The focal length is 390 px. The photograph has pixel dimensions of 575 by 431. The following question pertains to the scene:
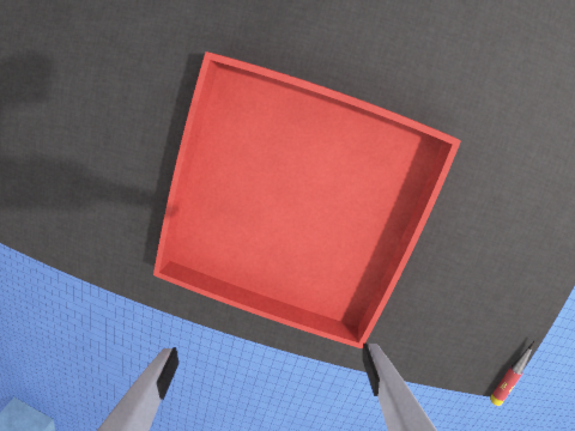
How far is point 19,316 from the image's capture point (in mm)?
1433

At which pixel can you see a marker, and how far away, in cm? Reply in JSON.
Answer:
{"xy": [510, 378], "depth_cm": 38.0}

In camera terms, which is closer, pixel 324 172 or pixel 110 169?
pixel 324 172

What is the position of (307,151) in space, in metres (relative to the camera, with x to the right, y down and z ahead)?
(0.017, -0.056, 0.340)

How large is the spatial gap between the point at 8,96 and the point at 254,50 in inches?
11.53

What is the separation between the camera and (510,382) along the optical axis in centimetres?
38.0

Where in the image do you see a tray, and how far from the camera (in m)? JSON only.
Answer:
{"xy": [297, 199], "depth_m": 0.355}

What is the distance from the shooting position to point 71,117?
14.14 inches

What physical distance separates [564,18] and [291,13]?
254 mm

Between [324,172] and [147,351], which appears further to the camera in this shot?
[147,351]

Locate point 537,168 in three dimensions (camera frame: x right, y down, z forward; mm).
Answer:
(235, -44, 319)

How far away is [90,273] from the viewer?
41.9 cm

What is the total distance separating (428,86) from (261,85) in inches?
5.63

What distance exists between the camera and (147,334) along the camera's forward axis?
1.339 m

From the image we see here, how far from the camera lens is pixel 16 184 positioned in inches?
15.55

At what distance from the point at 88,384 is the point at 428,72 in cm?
179.9

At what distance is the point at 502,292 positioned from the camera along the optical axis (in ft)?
1.193

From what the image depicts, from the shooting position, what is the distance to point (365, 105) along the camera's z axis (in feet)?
0.966
